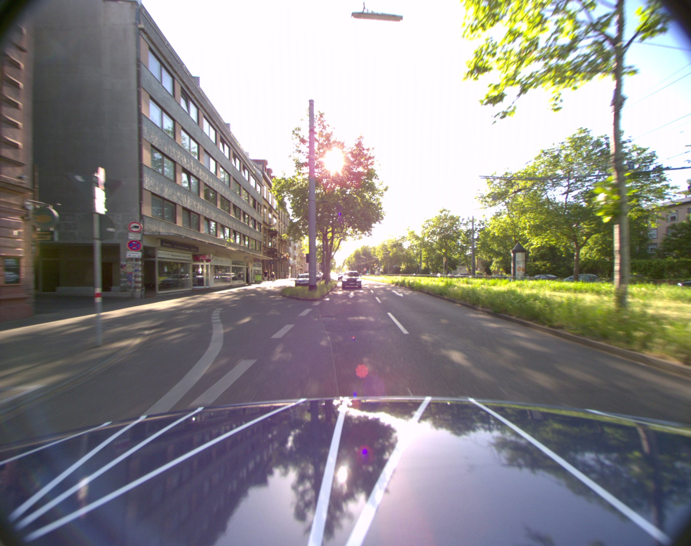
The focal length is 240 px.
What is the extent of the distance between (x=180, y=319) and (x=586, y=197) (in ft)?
113

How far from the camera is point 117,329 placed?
295 inches

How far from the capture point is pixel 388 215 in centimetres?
2355

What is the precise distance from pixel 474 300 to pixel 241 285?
999 inches

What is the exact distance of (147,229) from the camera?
13512mm

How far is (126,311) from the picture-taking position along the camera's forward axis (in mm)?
10344

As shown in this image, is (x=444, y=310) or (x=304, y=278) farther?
(x=304, y=278)

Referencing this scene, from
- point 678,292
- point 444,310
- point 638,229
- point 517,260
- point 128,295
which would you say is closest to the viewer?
point 444,310

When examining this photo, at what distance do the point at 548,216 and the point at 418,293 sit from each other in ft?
74.0

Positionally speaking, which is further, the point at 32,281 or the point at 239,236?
the point at 239,236

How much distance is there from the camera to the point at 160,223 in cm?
1454

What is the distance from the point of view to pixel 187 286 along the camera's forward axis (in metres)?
17.7

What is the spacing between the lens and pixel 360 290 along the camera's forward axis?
1583 centimetres

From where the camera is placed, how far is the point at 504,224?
32747mm

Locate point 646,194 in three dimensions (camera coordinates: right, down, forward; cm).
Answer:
(2625, -713, 2126)

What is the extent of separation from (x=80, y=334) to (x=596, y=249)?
7597 centimetres

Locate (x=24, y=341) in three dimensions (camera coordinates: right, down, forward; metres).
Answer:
(-8.07, 1.65, 6.08)

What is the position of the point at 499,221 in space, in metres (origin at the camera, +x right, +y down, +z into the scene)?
(22.53, -7.98, 35.70)

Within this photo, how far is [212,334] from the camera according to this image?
6.83m

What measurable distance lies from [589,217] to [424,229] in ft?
130

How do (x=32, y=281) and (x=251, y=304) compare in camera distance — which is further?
(x=251, y=304)

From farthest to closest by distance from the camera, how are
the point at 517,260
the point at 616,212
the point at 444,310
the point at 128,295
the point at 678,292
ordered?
the point at 517,260
the point at 128,295
the point at 678,292
the point at 444,310
the point at 616,212

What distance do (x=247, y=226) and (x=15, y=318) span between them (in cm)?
2330
